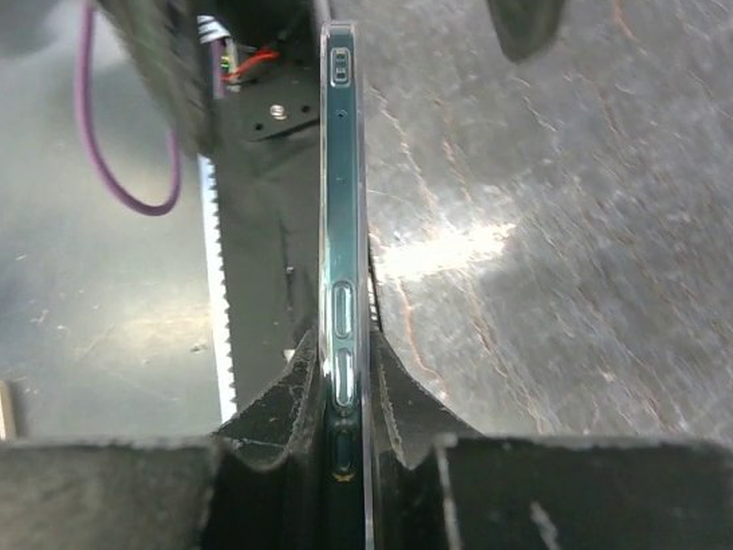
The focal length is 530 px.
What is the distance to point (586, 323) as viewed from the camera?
29.4 cm

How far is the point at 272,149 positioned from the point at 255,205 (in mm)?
44

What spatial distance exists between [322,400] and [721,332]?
256mm

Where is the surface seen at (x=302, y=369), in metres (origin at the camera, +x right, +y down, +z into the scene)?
(-0.014, 0.020, 0.112)

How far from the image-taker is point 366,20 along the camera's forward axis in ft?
1.250

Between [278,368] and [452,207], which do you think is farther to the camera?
[278,368]

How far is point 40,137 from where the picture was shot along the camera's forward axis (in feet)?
1.648

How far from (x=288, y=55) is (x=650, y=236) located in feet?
0.913

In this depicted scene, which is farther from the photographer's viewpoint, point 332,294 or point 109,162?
point 109,162

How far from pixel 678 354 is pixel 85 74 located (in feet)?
1.760

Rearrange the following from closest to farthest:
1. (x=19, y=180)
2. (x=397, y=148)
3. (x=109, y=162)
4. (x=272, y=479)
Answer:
(x=272, y=479), (x=397, y=148), (x=109, y=162), (x=19, y=180)

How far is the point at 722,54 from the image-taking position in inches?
11.38

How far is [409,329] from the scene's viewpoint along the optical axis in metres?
0.333

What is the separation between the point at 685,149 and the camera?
0.289m

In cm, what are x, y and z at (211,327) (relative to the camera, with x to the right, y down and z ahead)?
(-11.5, 3.9, 38.7)

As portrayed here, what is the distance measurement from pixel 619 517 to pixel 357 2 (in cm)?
41.7

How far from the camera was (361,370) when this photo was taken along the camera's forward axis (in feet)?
0.353

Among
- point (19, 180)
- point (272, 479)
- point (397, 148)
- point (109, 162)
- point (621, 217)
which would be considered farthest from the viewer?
point (19, 180)

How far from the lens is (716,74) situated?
11.36 inches

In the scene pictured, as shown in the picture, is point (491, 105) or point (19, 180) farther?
point (19, 180)

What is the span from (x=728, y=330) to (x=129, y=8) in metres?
0.298

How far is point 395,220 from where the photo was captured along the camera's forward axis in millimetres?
348

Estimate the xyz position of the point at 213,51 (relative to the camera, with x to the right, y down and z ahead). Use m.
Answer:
(-0.123, -0.180, 0.417)
